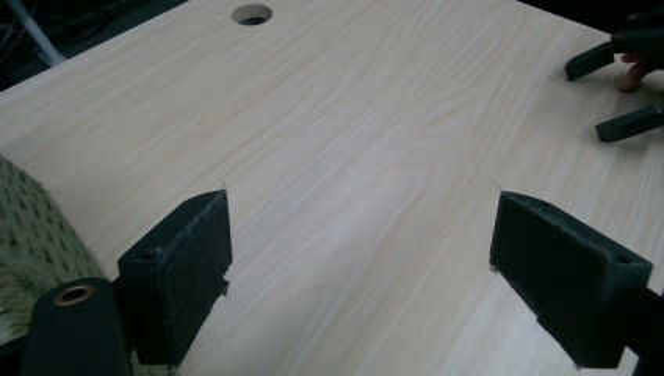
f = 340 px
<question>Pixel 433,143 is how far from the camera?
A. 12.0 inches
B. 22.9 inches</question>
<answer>A.</answer>
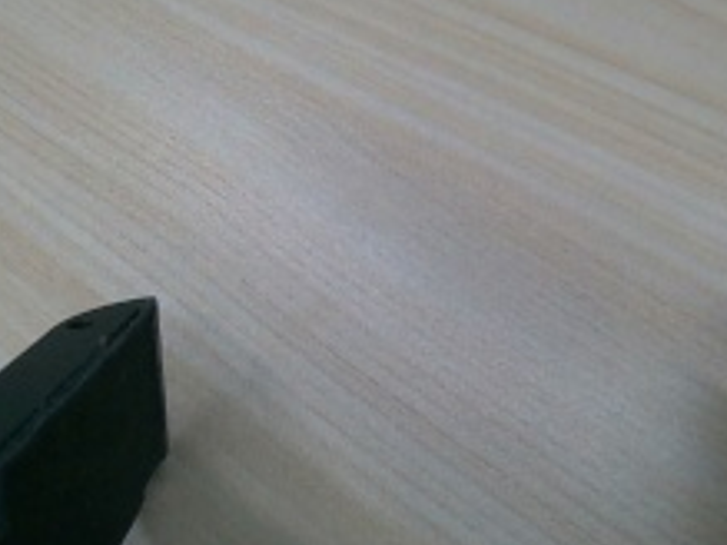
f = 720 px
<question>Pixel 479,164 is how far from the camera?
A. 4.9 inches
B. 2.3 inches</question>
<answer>A.</answer>
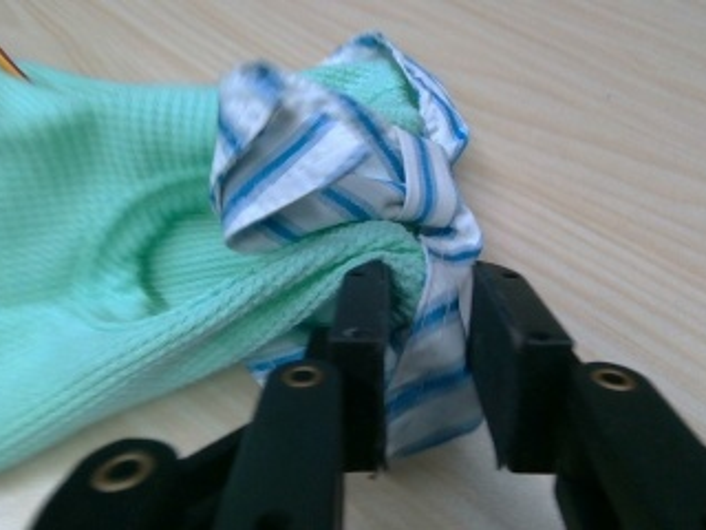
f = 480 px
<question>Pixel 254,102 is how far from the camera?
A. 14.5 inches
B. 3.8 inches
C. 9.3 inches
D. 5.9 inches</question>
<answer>B.</answer>
